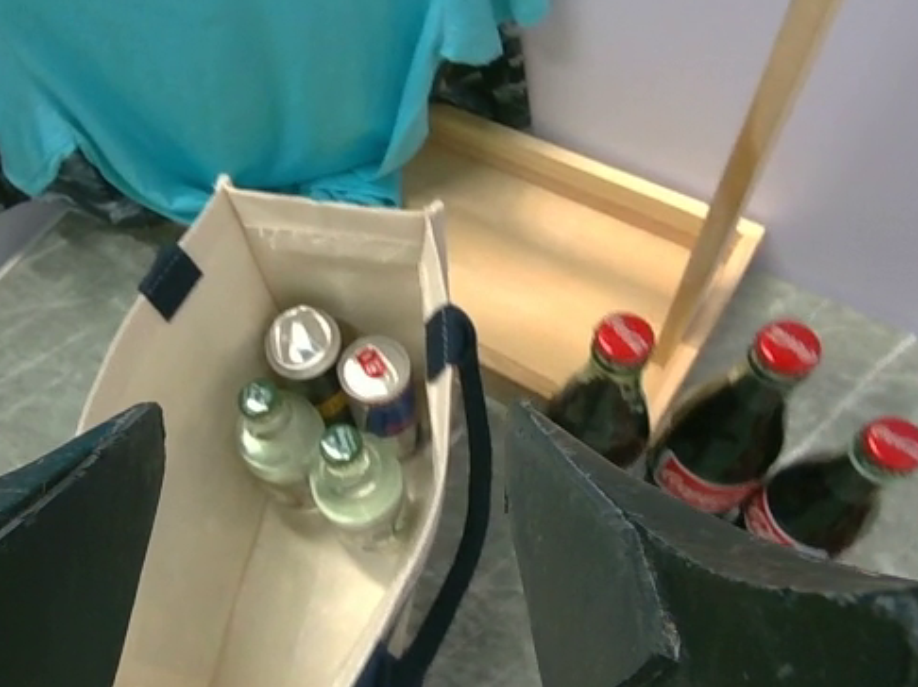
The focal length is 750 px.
Question: To get my fingers lined up with the dark cola bottle at pixel [599, 406], which way and how far do I move sideways, in millimetres? Roughly is fine.
Answer: right: 135

Question: How far left or right of the fingertips is the soda bottle at pixel [818, 502], in millimetres? Roughly is fine.
Answer: right: 253

Question: Along the approach direction, how far is the soda bottle at pixel [818, 502] past the fingertips, in millimetres? Roughly is fine. Digits only.
Answer: 102

Question: How far ahead, along the approach direction, is the dark cola bottle at pixel [599, 406] from the gripper fingers, in millimetres? Roughly is fine. Digits only.
Answer: 144

